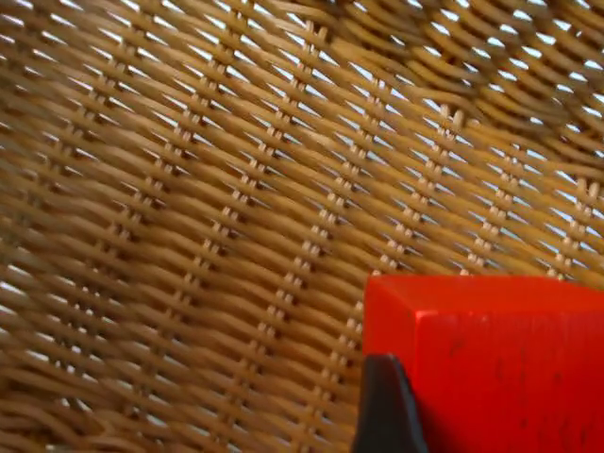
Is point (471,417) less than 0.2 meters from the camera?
yes
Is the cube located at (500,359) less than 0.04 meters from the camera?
no
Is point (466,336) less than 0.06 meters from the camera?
no
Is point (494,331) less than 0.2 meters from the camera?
yes
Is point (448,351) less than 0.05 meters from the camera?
no
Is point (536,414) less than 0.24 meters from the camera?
yes
